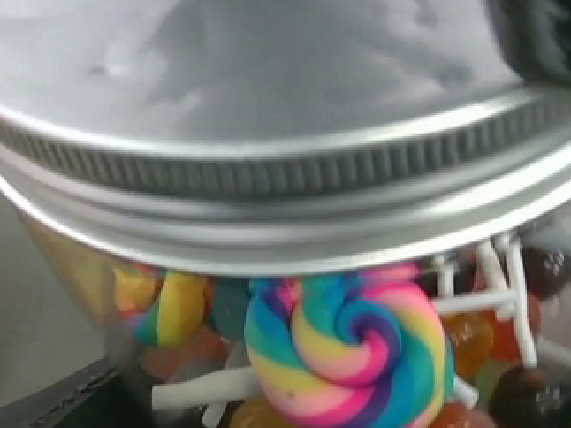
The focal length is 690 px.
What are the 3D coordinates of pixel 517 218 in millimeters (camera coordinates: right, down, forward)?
(19, 0, 55)

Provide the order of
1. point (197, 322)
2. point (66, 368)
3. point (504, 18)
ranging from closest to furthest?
point (504, 18)
point (197, 322)
point (66, 368)

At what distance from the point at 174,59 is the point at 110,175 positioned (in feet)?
0.036

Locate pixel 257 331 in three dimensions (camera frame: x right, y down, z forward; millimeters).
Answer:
(-3, 11, 65)

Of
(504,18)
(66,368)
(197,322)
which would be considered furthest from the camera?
(66,368)

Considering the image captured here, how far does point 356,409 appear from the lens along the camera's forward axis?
0.222 ft

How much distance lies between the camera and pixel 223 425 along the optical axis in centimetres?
8.4

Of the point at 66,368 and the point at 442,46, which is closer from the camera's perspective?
the point at 442,46

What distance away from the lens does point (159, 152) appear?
0.168 feet

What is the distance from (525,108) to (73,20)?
0.133 feet

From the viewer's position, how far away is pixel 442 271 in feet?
0.196

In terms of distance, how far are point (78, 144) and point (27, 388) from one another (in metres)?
0.121

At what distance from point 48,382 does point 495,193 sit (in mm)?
132

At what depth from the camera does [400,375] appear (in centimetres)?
6.6

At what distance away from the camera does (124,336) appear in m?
0.081

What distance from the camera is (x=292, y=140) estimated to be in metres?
0.049

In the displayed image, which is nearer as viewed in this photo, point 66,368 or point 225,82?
point 225,82

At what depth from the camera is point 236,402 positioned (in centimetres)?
7.9

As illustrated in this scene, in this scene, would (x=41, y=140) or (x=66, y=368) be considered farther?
(x=66, y=368)

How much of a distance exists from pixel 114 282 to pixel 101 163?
0.065 feet

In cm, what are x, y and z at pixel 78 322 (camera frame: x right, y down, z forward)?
(-4.9, 2.6, 17.0)

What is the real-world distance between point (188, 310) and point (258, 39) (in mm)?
27

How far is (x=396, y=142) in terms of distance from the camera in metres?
0.049
